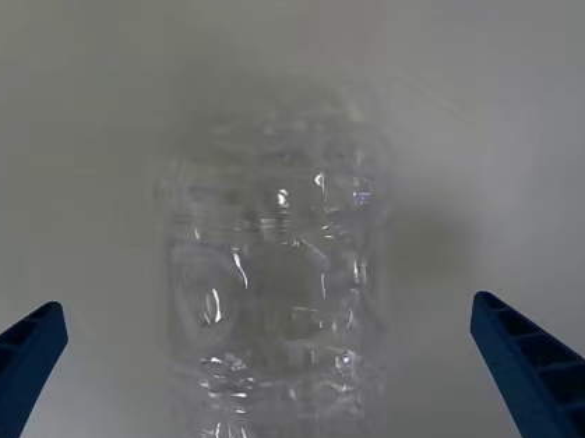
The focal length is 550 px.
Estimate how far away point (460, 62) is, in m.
0.159
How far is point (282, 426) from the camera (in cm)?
17.1
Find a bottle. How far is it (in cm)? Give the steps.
Position in the image: (274, 258)
Edge pixels: (166, 344), (381, 344)
Size in the image = 381 - 166 = 215 px
Physical size ~ 6.8 cm
Depth = focal length * physical size / size in the image = 550 * 6.8 / 215 = 17.4 cm
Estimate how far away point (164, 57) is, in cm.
16.6
